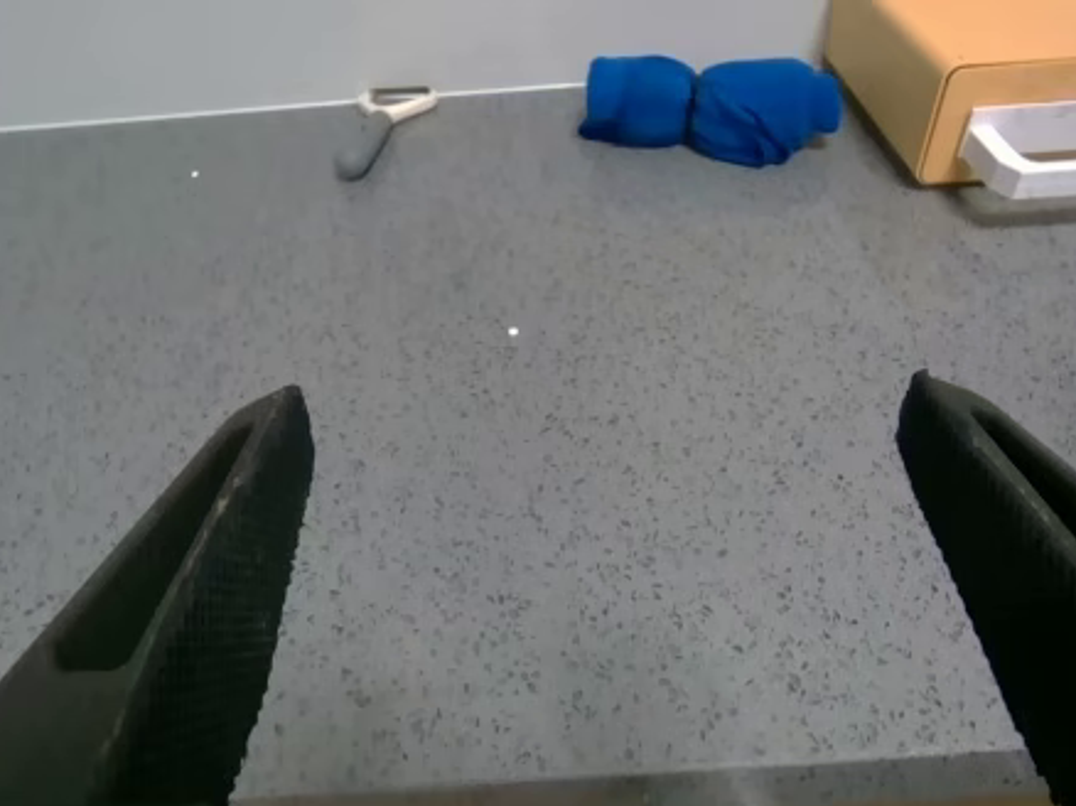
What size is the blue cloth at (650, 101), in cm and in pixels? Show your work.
True size ~ 6.9 cm
Edges: (588, 93), (687, 107)
Size in the image = sqrt((687 - 588)**2 + (107 - 93)**2) = 100 px
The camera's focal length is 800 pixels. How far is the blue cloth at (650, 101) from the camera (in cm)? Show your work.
Depth = focal length * true size / size in the image = 800 * 6.9 / 100 = 55.2 cm
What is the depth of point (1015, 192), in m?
0.438
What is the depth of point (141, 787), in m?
0.068
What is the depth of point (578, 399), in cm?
38.3
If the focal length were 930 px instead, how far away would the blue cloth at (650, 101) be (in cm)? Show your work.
Depth = focal length * true size / size in the image = 930 * 6.9 / 100 = 64.2 cm
